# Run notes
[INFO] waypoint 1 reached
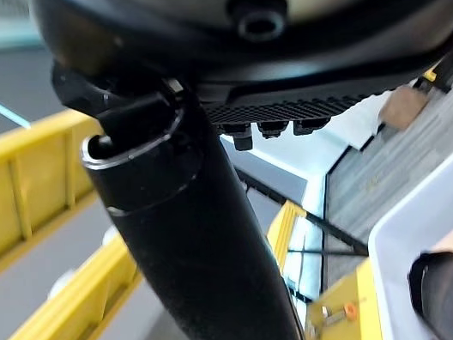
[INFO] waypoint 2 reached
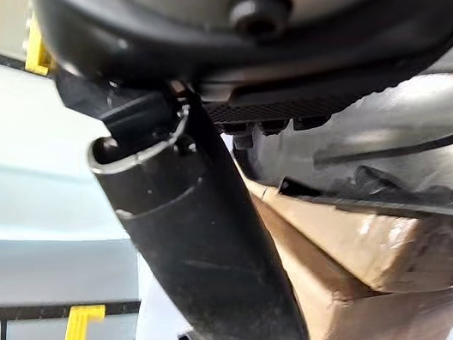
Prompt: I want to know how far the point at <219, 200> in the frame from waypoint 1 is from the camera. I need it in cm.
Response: 5.7 cm

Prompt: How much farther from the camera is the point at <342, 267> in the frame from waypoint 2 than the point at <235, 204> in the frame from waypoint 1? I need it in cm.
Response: 13.8 cm

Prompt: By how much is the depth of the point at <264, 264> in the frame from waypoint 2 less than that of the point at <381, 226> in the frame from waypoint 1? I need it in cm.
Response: 42.4 cm

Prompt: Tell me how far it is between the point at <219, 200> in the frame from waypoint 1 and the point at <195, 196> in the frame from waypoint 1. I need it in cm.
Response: 0.5 cm

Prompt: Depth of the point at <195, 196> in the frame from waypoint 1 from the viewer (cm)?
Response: 5.5 cm

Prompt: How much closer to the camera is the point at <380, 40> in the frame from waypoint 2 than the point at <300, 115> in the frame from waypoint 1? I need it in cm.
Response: 3.1 cm

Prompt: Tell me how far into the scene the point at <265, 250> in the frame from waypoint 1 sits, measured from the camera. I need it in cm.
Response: 6.4 cm

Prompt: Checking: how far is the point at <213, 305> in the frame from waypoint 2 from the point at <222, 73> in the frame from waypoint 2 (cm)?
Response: 5.5 cm

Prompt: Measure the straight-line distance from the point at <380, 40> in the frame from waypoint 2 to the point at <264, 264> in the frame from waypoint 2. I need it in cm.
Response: 5.3 cm

